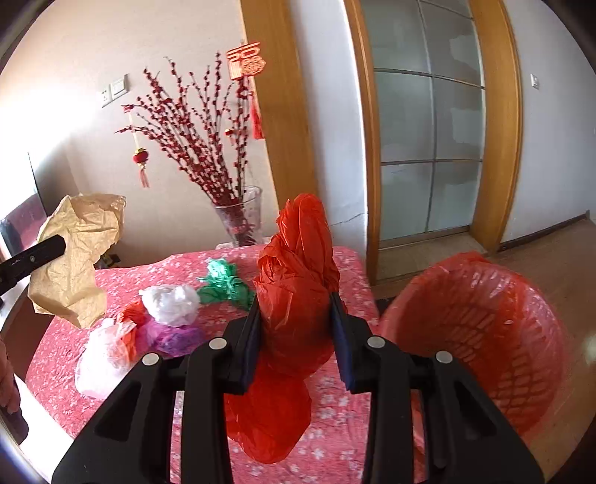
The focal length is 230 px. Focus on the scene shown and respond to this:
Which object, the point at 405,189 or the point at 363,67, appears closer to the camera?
the point at 363,67

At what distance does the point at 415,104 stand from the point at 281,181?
2.819 ft

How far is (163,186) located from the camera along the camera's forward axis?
0.82m

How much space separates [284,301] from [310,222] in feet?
0.17

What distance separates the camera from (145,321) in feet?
0.81

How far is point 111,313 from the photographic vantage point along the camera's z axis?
1.001ft

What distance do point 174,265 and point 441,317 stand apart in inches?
18.82

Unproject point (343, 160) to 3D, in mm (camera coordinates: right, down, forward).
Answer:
(173, -309, 818)

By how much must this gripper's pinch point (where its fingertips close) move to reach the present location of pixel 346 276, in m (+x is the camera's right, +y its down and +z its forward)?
(0.069, 0.012, 0.193)

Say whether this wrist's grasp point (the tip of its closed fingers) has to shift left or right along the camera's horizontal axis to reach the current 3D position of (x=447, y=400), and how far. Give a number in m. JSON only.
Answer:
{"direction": "right", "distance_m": 0.043}

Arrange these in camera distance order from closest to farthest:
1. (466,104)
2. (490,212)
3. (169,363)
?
1. (169,363)
2. (466,104)
3. (490,212)

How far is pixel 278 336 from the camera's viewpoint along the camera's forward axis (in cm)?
9.7

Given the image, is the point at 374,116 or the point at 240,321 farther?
the point at 374,116

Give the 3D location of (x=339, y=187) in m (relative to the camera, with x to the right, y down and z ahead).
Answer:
(0.166, -0.214, 0.878)

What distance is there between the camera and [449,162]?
1.12 m

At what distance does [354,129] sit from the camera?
2.465 feet

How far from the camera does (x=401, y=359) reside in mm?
65

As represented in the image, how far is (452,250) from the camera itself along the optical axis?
1281 millimetres

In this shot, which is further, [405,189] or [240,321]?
[405,189]

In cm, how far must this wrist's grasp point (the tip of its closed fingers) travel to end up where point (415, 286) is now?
20.5

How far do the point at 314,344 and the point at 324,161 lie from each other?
0.80 metres

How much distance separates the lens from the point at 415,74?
33.14 inches

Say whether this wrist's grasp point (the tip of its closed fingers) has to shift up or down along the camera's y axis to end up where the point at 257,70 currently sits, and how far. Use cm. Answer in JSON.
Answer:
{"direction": "up", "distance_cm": 31.4}

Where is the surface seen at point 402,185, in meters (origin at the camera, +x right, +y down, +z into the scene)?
(0.607, -0.329, 1.202)

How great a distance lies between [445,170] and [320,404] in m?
1.44

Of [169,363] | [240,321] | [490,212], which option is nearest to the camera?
[169,363]

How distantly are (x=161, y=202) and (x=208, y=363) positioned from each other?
3.251 feet
